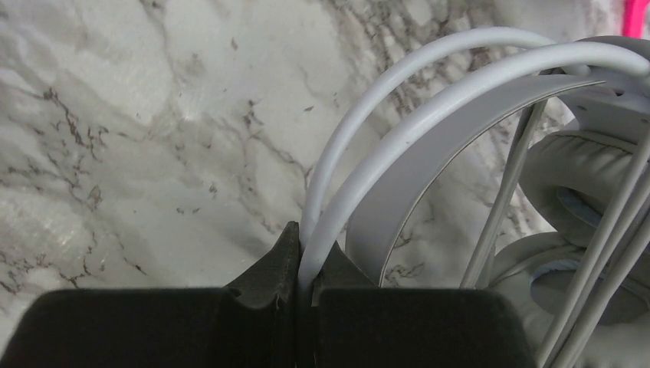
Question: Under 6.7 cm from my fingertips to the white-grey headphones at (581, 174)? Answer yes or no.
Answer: No.

